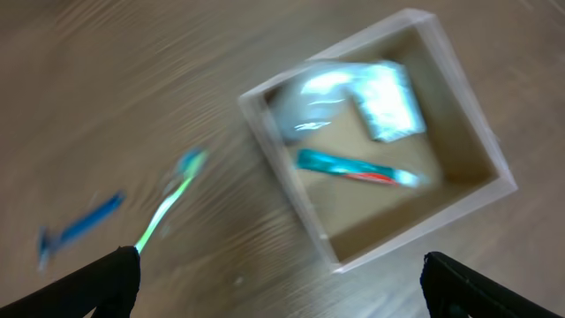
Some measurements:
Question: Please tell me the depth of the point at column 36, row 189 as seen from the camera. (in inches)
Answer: around 14.3 inches

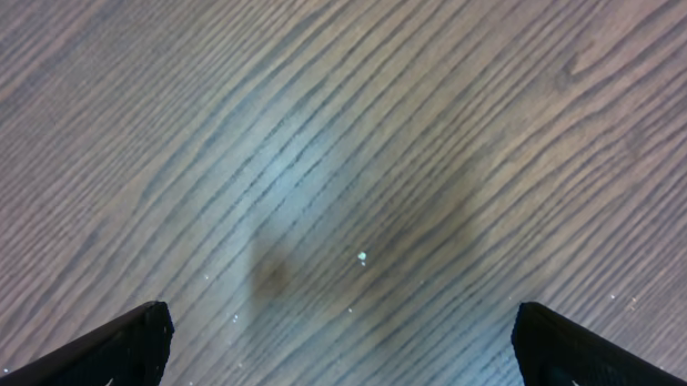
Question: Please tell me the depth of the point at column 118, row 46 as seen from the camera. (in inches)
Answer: around 7.7 inches

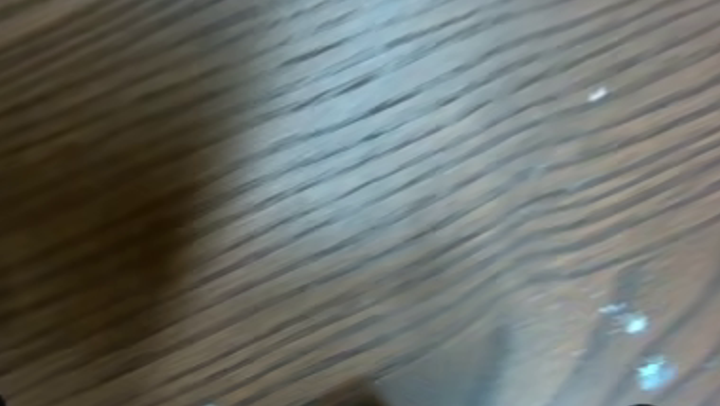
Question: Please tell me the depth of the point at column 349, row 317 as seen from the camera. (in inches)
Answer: around 5.0 inches

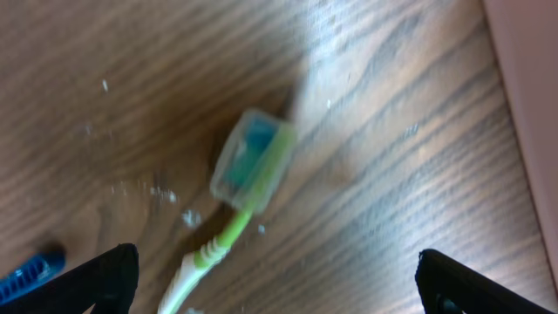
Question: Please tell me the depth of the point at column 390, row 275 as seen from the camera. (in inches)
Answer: around 5.6 inches

